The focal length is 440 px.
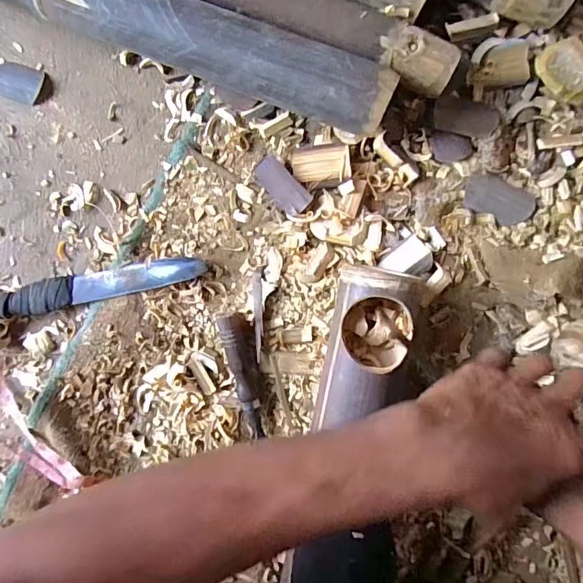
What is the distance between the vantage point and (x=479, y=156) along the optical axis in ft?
1.558

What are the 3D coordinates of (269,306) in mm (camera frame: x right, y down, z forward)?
(-27, 15, 498)

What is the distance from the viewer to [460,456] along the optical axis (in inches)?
10.45

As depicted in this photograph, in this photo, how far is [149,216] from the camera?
491 mm

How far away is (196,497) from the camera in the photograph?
234 mm

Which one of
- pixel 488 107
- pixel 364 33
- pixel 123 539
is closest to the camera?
pixel 123 539

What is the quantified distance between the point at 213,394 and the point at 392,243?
26.1 cm

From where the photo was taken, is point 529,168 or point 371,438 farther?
point 529,168

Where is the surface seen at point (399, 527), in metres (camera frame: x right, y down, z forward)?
(0.114, 0.256, 0.515)

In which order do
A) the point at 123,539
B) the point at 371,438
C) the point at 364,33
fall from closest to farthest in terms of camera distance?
the point at 123,539, the point at 371,438, the point at 364,33

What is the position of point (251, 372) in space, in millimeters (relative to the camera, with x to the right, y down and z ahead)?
(-47, 86, 491)

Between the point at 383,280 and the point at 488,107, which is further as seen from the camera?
the point at 488,107

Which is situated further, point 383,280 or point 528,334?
point 528,334

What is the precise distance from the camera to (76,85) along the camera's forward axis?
1.586ft

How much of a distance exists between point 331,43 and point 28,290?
0.420 metres

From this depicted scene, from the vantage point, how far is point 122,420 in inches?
19.86

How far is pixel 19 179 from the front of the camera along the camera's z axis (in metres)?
0.491

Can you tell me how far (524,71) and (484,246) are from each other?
186 mm

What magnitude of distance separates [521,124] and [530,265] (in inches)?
6.07

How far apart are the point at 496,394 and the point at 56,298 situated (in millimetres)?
440

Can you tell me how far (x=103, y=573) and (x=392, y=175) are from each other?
430mm

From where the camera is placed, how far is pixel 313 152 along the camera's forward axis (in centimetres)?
48.1

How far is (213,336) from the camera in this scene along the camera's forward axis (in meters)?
0.503
